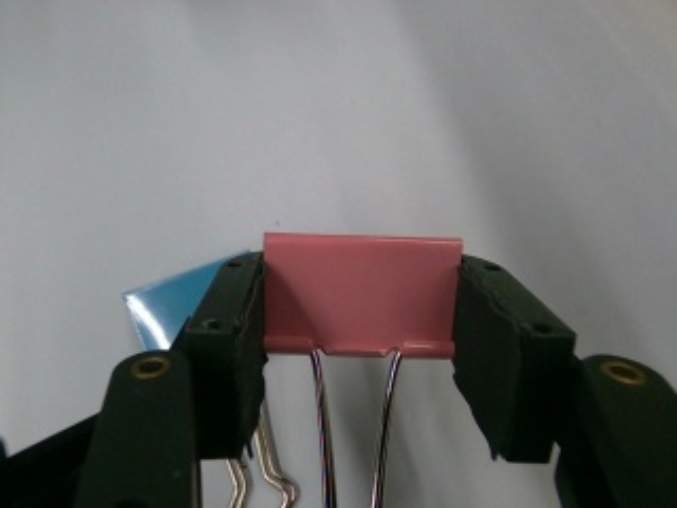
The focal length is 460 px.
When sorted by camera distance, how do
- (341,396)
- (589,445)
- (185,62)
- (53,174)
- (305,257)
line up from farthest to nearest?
(185,62) → (53,174) → (341,396) → (305,257) → (589,445)

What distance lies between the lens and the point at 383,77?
19.2 cm

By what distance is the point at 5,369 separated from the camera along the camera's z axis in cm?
14.7

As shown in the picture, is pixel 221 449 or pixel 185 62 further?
pixel 185 62

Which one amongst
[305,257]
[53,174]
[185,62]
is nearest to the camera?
[305,257]

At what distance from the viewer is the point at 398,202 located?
6.62 inches

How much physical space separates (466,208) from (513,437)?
0.10 metres

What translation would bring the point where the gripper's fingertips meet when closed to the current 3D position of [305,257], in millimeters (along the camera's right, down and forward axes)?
(-9, -6, -19)

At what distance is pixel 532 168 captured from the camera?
171mm

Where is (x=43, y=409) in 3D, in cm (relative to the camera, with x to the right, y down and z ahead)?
(-9.5, 5.0, 14.2)

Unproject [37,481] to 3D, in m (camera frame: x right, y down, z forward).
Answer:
(-0.040, 0.030, 0.058)

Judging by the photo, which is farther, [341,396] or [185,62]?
[185,62]

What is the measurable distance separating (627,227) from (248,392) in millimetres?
144

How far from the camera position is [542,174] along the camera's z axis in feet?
0.56

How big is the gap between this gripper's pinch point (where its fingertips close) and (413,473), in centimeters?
6.2

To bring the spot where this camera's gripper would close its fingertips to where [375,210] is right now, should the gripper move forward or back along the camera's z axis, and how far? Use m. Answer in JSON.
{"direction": "forward", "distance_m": 0.055}

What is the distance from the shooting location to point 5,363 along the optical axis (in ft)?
0.48

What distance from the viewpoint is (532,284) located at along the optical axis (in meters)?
0.15

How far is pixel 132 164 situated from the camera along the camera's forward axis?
17.9 centimetres

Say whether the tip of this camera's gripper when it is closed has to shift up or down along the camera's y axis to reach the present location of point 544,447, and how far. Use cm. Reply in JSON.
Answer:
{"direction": "down", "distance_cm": 2.3}

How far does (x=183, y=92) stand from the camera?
0.19m

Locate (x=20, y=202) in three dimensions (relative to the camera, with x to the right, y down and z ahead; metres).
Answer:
(-0.125, -0.020, 0.173)

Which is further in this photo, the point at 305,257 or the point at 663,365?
the point at 663,365

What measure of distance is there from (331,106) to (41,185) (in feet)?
0.39

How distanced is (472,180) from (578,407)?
117 millimetres

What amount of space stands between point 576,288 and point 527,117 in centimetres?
7.0
